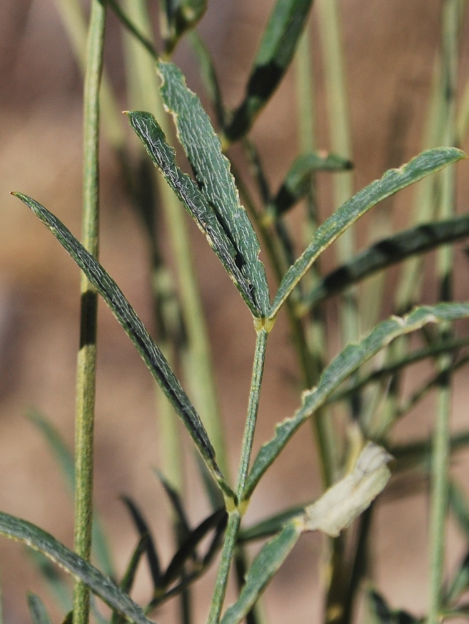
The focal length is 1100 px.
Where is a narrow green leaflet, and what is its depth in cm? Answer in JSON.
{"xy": [133, 332], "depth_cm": 5.9}
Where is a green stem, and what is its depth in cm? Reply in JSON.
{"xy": [252, 410], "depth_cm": 6.1}
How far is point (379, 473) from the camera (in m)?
0.07
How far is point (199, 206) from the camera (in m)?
0.06
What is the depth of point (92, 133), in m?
0.07
